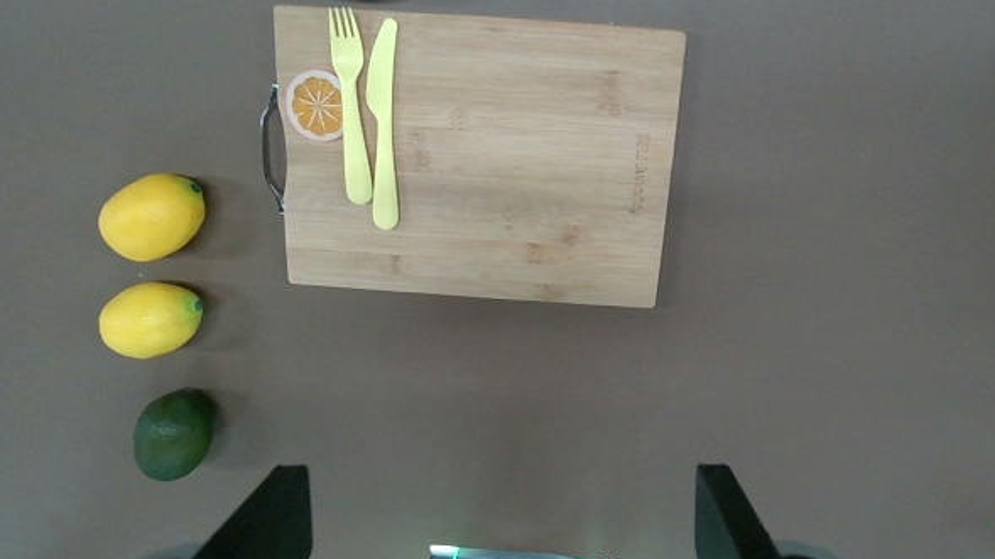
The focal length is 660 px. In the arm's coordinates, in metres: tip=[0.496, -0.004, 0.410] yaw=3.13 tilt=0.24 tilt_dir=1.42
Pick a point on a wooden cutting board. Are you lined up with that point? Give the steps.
Wooden cutting board: at (534, 127)
Spot straight below the gripper: (548, 153)
Gap right in the image ≈ -0.011 m
Gap up in the image ≈ 0.022 m
Image right, in the arm's axes = (cos(yaw), sin(yaw)) = (cos(3.13), sin(3.13)) = (-1.000, 0.012)
Image up, in the arm's axes = (-sin(yaw), cos(yaw)) = (-0.012, -1.000)
Move = gap right * image right + gap up * image up = -0.011 * (-1.000, 0.012) + 0.022 * (-0.012, -1.000) = (0.011, -0.022) m
Target = tip + move = (0.496, -0.004) + (0.011, -0.022) = (0.507, -0.026) m
Distance to move = sqrt(0.011^2 + (-0.022)^2) = 0.025 m
Lined up (within 0.02 m)? 0.025 >= 0.02, so no
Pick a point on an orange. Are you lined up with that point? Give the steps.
Orange: at (313, 97)
Spot straight below the gripper: (548, 153)
Gap right in the image ≈ -0.189 m
Gap up in the image ≈ 0.052 m
Image right, in the arm's axes = (cos(yaw), sin(yaw)) = (cos(3.13), sin(3.13)) = (-1.000, 0.012)
Image up, in the arm's axes = (-sin(yaw), cos(yaw)) = (-0.012, -1.000)
Move = gap right * image right + gap up * image up = -0.189 * (-1.000, 0.012) + 0.052 * (-0.012, -1.000) = (0.188, -0.054) m
Target = tip + move = (0.496, -0.004) + (0.188, -0.054) = (0.684, -0.058) m
Distance to move = sqrt(0.188^2 + (-0.054)^2) = 0.196 m
Lined up (within 0.02 m)? 0.196 >= 0.02, so no
